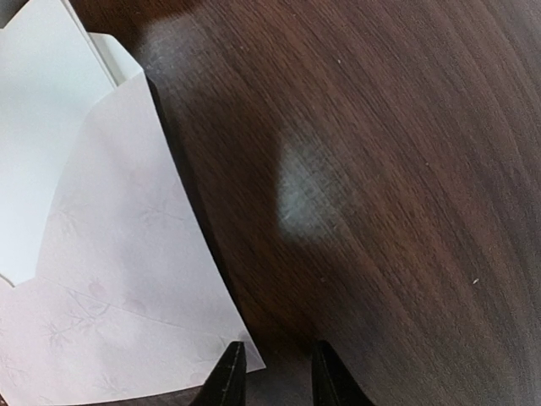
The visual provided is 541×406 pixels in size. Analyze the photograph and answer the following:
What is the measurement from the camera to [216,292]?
0.09 metres

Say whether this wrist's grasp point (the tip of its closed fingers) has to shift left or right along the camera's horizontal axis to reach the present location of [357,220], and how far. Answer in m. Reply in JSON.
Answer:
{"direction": "right", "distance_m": 0.026}

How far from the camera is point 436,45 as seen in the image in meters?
0.09

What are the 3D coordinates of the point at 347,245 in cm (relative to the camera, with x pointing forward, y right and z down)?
(9.4, 2.4, 1.5)

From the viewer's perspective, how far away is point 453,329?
4.00 inches

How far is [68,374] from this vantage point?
0.287 ft

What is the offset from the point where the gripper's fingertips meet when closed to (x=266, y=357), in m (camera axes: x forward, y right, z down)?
(0.002, -0.005, 0.002)

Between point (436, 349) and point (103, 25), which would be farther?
point (436, 349)

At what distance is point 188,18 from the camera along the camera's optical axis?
0.277ft

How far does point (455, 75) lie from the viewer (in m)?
0.10

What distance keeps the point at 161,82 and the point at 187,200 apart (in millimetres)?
41

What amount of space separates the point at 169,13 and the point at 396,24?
0.09 m

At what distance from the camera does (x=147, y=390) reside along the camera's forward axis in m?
0.09

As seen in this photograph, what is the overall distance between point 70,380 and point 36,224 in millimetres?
71

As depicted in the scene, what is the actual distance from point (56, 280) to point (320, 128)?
11.3cm

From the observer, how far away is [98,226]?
8.6 cm

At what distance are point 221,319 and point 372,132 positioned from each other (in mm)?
83

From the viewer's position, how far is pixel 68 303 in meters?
0.09

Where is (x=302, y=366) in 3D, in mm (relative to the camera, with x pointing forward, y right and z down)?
(96, 10, 62)

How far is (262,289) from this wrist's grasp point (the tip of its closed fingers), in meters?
0.03

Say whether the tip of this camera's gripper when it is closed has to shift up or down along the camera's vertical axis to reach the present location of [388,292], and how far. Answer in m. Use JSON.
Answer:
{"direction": "up", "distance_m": 0.021}

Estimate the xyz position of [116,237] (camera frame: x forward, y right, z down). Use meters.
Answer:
(0.087, -0.054, 0.012)

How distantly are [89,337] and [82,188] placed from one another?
5.8 cm
